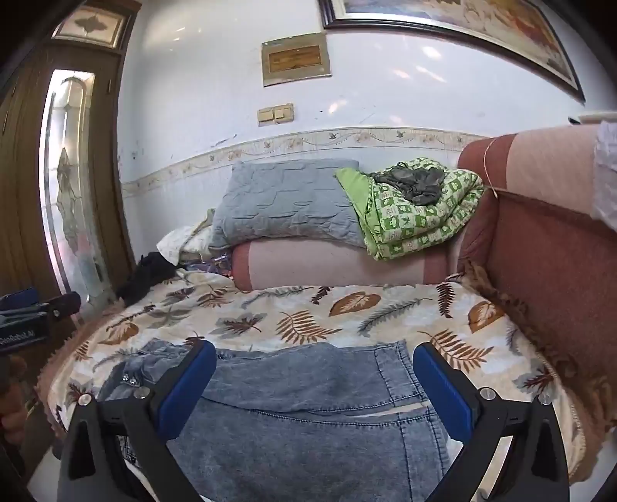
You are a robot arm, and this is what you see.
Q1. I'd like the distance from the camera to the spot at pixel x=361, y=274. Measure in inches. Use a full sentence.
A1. From where the picture was taken, the spot at pixel x=361, y=274 is about 31.0 inches away.

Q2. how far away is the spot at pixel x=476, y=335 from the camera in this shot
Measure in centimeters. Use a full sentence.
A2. Relative to the camera, the spot at pixel x=476, y=335 sits at a depth of 45.6 centimeters.

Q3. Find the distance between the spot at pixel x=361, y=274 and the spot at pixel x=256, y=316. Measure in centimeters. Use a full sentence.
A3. The spot at pixel x=361, y=274 and the spot at pixel x=256, y=316 are 36.7 centimeters apart.

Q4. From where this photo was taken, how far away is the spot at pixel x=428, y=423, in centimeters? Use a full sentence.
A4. The spot at pixel x=428, y=423 sits 27.0 centimeters from the camera.

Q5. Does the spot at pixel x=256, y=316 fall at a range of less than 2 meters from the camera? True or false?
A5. true

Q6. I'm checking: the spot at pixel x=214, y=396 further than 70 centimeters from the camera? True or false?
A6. false

